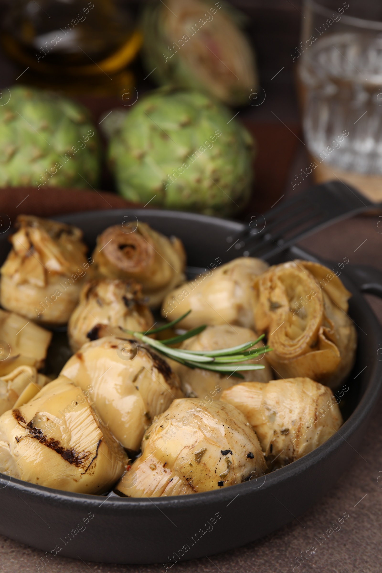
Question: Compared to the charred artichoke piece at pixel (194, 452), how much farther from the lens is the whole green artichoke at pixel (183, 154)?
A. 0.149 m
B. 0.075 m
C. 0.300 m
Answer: A. 0.149 m

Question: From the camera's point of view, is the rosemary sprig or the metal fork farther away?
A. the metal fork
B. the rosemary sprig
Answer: A. the metal fork

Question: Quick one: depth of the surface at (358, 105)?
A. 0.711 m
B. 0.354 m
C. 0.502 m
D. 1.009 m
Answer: C. 0.502 m

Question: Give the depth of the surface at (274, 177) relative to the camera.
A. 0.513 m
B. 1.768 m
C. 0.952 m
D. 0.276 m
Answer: A. 0.513 m

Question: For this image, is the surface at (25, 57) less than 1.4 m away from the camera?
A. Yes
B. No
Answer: A. Yes

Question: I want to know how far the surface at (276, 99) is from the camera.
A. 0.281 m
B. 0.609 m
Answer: B. 0.609 m

